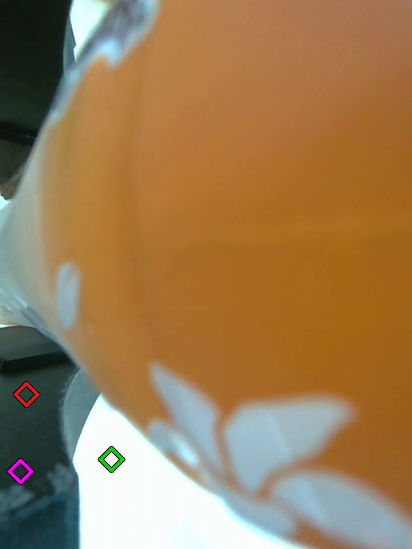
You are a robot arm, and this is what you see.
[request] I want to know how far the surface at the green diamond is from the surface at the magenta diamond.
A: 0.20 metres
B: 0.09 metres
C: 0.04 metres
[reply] A
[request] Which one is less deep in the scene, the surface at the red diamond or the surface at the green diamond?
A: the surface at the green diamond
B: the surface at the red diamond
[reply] B
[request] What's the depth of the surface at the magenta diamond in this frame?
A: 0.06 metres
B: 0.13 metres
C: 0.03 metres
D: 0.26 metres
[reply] C
